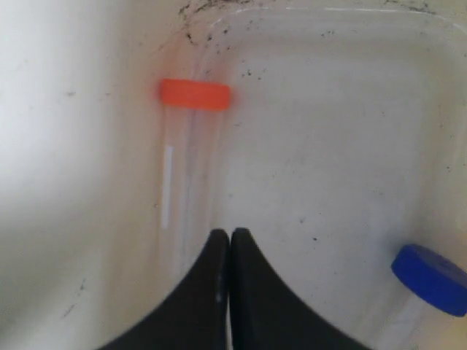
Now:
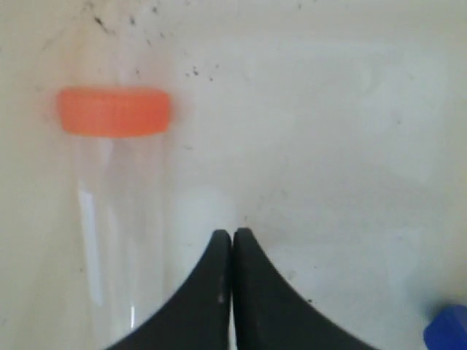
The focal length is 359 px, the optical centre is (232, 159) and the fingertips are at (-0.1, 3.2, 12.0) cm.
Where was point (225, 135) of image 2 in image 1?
[266, 116]
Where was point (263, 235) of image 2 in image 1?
[284, 189]
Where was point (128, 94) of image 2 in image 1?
[204, 84]
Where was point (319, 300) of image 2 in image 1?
[321, 238]
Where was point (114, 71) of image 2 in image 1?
[193, 69]
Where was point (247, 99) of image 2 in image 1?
[283, 93]
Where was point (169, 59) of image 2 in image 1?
[232, 64]
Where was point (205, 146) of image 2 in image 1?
[251, 123]
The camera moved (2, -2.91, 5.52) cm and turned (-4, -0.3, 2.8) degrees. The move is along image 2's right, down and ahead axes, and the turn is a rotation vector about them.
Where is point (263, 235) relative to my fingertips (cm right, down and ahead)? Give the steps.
Same point in image 1: (284, 189)
Lens distortion: small
With the camera's turn undone = (284, 189) rotated by (4, 0.3, -2.8) degrees = (287, 161)
Parallax in y = 161 - 235 = -74 px
Pixels from centre = 161 - 159 = 2 px
Depth = (focal length * move down - pixels from centre * move ahead) / parallax = (359 * (-2.91) - 2 * 5.52) / (-74) = (-1044.69 - 11.04) / (-74) = -1055.73 / (-74) = 14.3 cm
Right of the camera = (x - centre x) * depth / focal length = (263 - 232) * 14.3 / 359 = 1.2 cm
Down from the camera = (y - centre y) * depth / focal length = (235 - 159) * 14.3 / 359 = 3.0 cm
Offset = (right, down, depth) - fingertips = (1.2, 3.0, 14.3) - (-0.1, 3.2, 12.0) = (1.3, -0.2, 2.3) cm
Between the fingers? no
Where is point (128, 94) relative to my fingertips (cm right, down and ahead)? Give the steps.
Same point in image 1: (204, 84)
Lens distortion: small
With the camera's turn undone = (204, 84) rotated by (4, 0.3, -2.8) degrees = (201, 59)
Parallax in x = 201 - 128 = 73 px
Pixels from centre = 201 - 232 = -31 px
Depth = (focal length * move right - pixels from centre * move ahead) / parallax = (359 * 2 - (-31) * 5.52) / 73 = (718 - (-171.12)) / 73 = 889.12 / 73 = 12.2 cm
Right of the camera = (x - centre x) * depth / focal length = (128 - 232) * 12.2 / 359 = -3.5 cm
Down from the camera = (y - centre y) * depth / focal length = (94 - 159) * 12.2 / 359 = -2.2 cm
Offset = (right, down, depth) - fingertips = (-3.5, -2.2, 12.2) - (-0.1, 3.2, 12.0) = (-3.4, -5.4, 0.2) cm
Between the fingers? no
